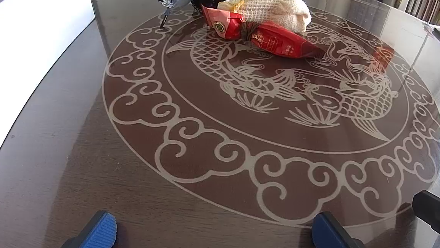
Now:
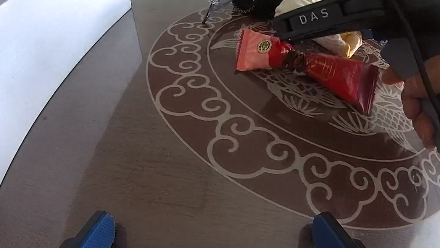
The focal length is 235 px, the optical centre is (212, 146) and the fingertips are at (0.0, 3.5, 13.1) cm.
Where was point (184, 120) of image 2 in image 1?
[134, 128]
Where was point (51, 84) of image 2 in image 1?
[17, 103]
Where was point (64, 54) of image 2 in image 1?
[29, 71]
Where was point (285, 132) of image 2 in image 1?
[236, 131]
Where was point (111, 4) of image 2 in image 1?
[73, 16]
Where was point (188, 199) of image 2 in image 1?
[134, 206]
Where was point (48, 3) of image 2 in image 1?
[10, 23]
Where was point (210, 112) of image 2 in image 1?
[159, 117]
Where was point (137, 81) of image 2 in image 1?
[94, 92]
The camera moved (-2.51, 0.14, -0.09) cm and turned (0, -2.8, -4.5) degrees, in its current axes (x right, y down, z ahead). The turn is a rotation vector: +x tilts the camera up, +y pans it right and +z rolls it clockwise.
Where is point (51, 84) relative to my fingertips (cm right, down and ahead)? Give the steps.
Match in image 1: (17, 103)
Lens distortion: too large to triangulate
Depth ≈ 17.0 cm
Right of the camera ≈ -14.5 cm
Down from the camera ≈ -5.6 cm
From the fingertips = (right, down, depth) - fingertips = (-14.5, -5.6, 17.0) - (0.0, 3.5, 13.1) = (-14.5, -9.1, 3.9) cm
Between the fingers? no
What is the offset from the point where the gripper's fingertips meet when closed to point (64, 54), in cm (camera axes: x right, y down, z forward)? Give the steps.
Match in image 1: (29, 71)
Lens distortion: too large to triangulate
Depth ≈ 17.8 cm
Right of the camera ≈ -14.0 cm
Down from the camera ≈ -8.7 cm
From the fingertips = (right, down, depth) - fingertips = (-14.0, -8.7, 17.8) - (0.0, 3.5, 13.1) = (-14.0, -12.2, 4.7) cm
Between the fingers? no
